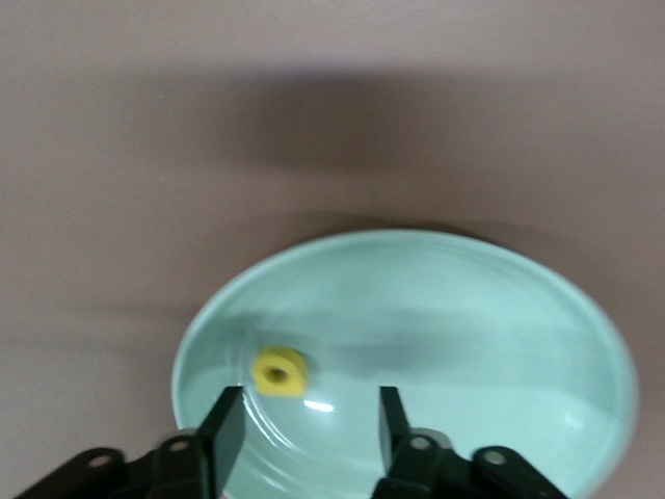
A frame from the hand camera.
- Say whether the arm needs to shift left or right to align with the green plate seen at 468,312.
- Right.
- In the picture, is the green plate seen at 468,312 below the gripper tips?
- No.
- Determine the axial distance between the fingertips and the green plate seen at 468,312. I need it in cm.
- 1.1cm.
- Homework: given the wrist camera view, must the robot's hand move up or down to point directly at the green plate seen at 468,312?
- Up.
